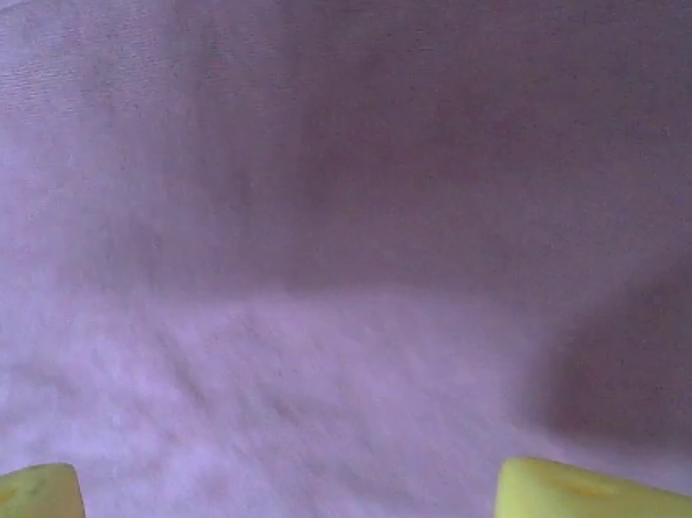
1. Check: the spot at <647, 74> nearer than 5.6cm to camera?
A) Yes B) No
B
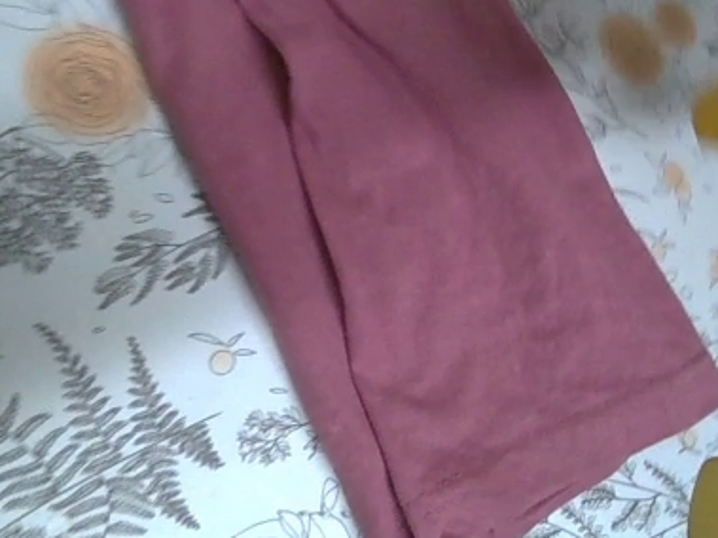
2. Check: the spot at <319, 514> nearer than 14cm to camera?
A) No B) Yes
A
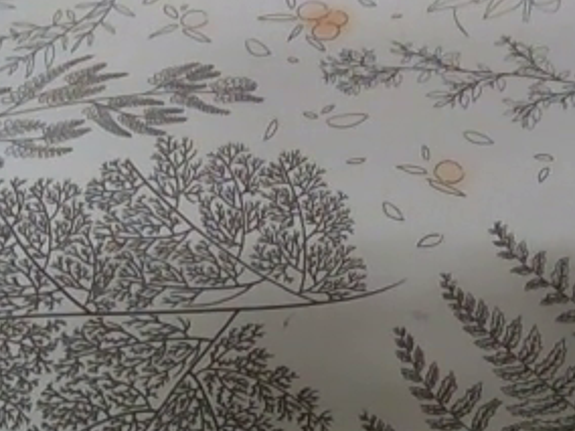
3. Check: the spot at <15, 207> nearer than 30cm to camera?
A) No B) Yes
B
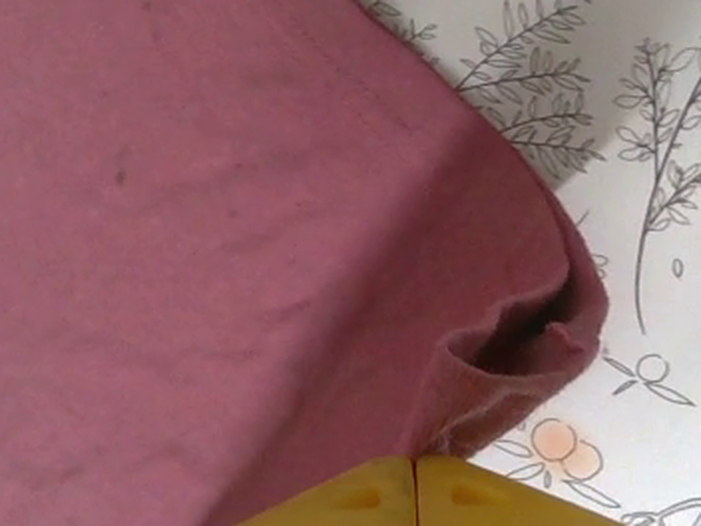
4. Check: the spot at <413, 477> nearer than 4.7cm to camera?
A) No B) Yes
A
